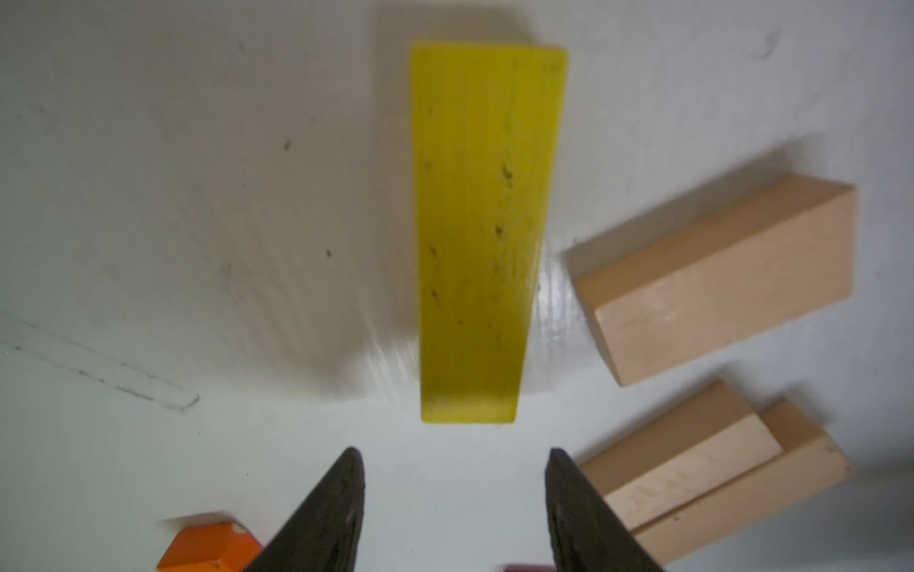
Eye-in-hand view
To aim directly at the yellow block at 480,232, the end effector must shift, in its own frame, up.
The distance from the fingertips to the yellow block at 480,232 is 7cm.
